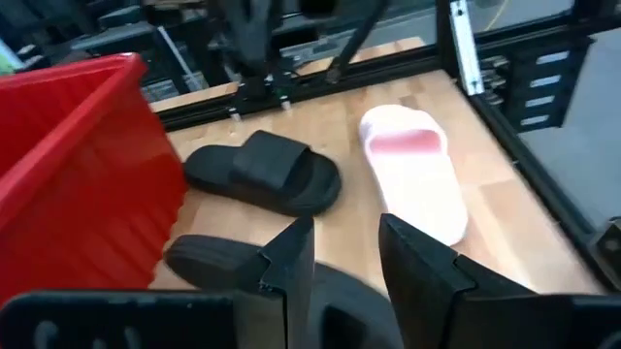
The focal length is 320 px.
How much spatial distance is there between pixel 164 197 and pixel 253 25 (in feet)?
0.932

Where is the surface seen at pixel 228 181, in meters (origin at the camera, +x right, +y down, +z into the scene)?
(-0.118, 0.006, 0.437)

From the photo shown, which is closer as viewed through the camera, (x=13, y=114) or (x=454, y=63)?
(x=13, y=114)

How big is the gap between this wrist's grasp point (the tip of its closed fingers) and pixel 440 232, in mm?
223

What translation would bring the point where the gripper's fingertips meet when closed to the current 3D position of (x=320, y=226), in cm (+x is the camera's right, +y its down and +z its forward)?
(-0.1, 4.0, 27.4)

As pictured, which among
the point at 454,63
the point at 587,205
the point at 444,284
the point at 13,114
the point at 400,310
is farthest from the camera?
the point at 454,63

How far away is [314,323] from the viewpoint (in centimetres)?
19.6

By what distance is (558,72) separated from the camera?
0.573 m

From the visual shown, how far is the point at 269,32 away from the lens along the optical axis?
26.3 cm

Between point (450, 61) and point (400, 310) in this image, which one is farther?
point (450, 61)

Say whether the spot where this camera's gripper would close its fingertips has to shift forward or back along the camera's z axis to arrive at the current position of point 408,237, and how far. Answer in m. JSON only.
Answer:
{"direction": "back", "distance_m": 0.024}

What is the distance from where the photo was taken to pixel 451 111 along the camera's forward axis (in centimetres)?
49.2

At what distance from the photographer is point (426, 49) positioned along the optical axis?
0.624 m

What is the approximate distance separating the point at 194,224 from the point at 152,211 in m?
0.060

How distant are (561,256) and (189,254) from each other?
0.344 metres

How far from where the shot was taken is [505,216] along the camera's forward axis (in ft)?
1.091

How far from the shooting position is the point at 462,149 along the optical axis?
16.66 inches

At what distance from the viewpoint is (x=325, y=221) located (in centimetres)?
38.9

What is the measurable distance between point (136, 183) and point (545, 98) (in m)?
0.724

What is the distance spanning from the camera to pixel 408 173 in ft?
1.244

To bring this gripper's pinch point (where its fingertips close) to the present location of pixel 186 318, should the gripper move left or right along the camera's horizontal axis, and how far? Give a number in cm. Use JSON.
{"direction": "left", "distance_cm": 2.4}

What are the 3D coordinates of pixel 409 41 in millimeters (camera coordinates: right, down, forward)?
(223, -316, 722)

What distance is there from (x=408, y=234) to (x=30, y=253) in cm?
28.8

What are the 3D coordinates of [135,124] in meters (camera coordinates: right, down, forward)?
(-0.221, -0.066, 0.387)

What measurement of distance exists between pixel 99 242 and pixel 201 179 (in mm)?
172

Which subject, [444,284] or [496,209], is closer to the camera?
[444,284]

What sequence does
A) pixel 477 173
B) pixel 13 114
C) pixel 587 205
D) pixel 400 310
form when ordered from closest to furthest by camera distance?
pixel 400 310 → pixel 587 205 → pixel 477 173 → pixel 13 114
